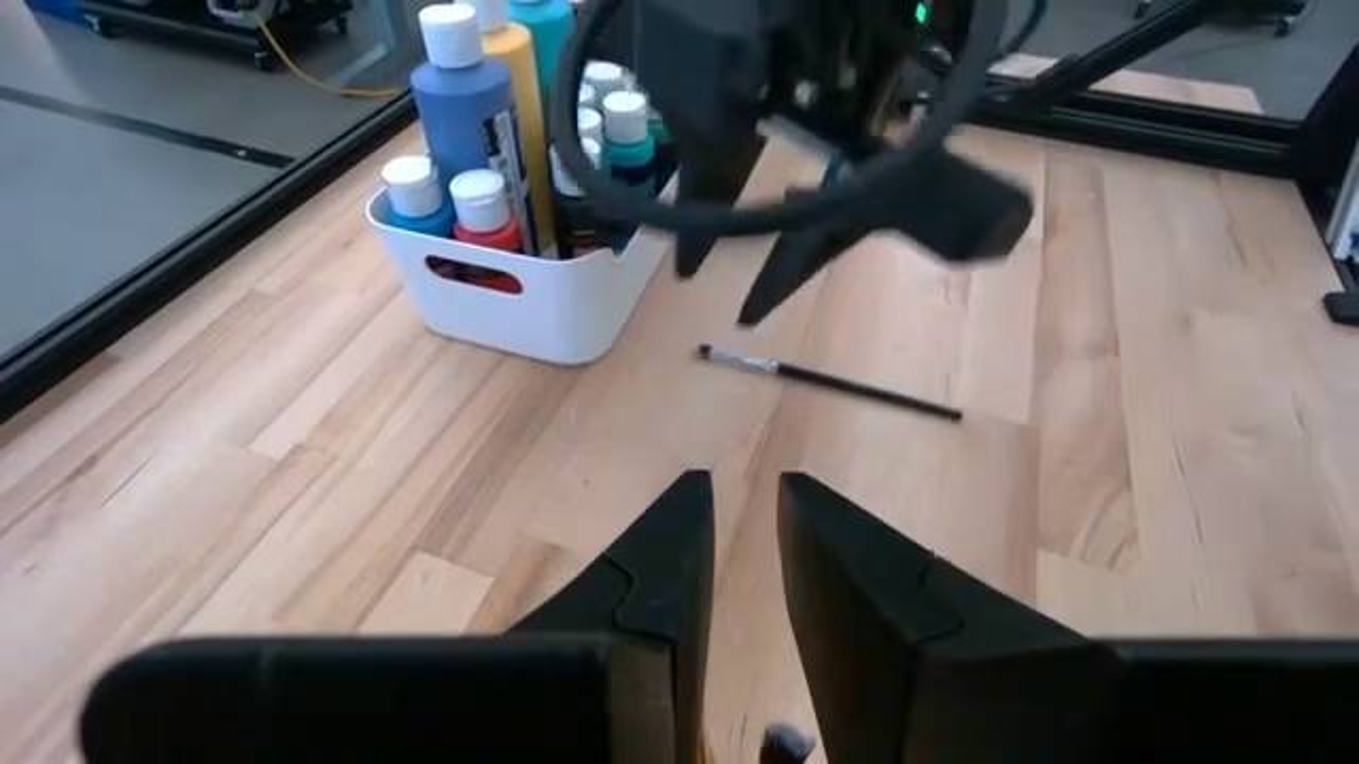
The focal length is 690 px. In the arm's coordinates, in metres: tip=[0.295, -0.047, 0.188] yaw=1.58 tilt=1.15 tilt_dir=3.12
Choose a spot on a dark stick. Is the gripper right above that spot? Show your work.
Dark stick: pixel (833, 383)
Going straight down, the gripper lands: below the image
Offset right in the image ≈ 0.087 m
Offset up in the image ≈ 0.225 m
Image right, in the arm's axes = (cos(yaw), sin(yaw)) = (cos(1.58), sin(1.58)) = (-0.009, 1.000)
Image up, in the arm's axes = (-sin(yaw), cos(yaw)) = (-1.000, -0.009)
Move = offset right × image right + offset up × image up = 0.087 × (-0.009, 1.000) + 0.225 × (-1.000, -0.009) = (-0.226, 0.085) m
Goal = tip + move = (0.295, -0.047) + (-0.226, 0.085) = (0.069, 0.038) m
Distance to move = √((-0.226)² + 0.085²) = 0.241 m
Lined up (within 0.02 m)? 0.241 ≥ 0.02, so no
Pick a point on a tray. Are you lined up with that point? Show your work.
Tray: pixel (534, 308)
Going straight down, the gripper lands: below the image
Offset right in the image ≈ -0.084 m
Offset up in the image ≈ 0.231 m
Image right, in the arm's axes = (cos(yaw), sin(yaw)) = (cos(1.58), sin(1.58)) = (-0.009, 1.000)
Image up, in the arm's axes = (-sin(yaw), cos(yaw)) = (-1.000, -0.009)
Move = offset right × image right + offset up × image up = -0.084 × (-0.009, 1.000) + 0.231 × (-1.000, -0.009) = (-0.230, -0.086) m
Goal = tip + move = (0.295, -0.047) + (-0.230, -0.086) = (0.065, -0.133) m
Distance to move = √((-0.230)² + (-0.086)²) = 0.246 m
Lined up (within 0.02 m)? 0.246 ≥ 0.02, so no
